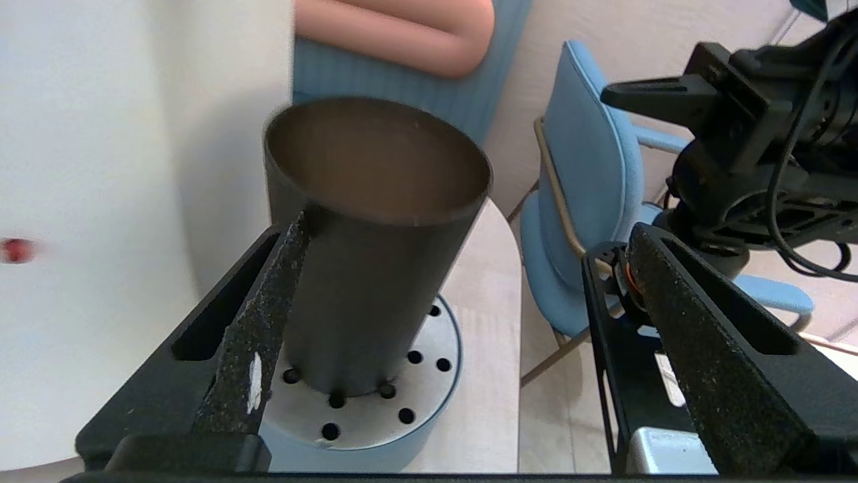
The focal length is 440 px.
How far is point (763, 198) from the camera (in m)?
0.315
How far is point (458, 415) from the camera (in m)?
0.261
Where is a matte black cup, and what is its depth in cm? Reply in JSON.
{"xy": [383, 173], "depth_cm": 17.6}
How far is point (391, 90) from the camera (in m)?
1.082
